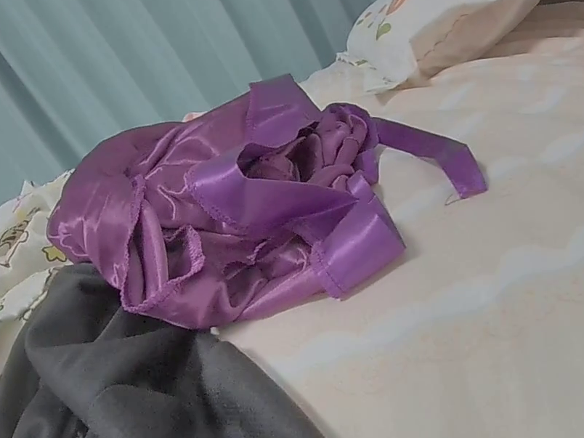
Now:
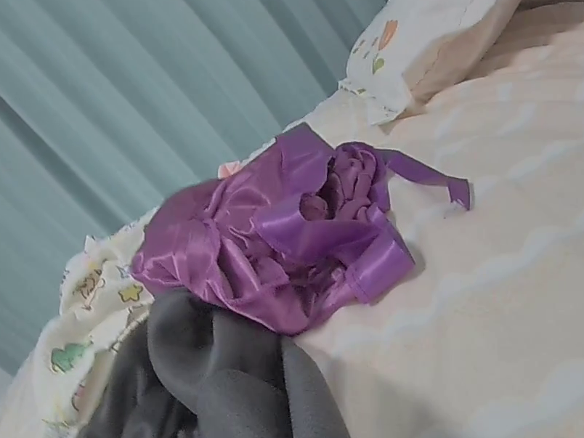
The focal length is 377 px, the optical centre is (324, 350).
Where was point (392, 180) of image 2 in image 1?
[386, 152]
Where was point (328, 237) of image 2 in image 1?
[285, 204]
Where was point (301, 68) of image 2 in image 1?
[302, 40]
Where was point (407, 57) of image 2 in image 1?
[418, 23]
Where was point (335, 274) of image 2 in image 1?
[293, 254]
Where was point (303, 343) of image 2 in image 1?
[245, 338]
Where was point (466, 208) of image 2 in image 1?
[478, 192]
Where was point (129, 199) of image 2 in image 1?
hidden
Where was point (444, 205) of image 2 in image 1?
[448, 182]
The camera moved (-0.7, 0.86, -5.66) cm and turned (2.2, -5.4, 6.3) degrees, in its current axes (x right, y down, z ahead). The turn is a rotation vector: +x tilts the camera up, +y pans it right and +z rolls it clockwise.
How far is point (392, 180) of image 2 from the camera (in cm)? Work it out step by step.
Match in image 1: (386, 152)
Lens distortion: too large to triangulate
Depth by eye ≈ 29.8 cm
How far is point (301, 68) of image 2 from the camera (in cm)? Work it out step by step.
Match in image 1: (302, 40)
Lens distortion: too large to triangulate
Depth by eye ≈ 116.4 cm
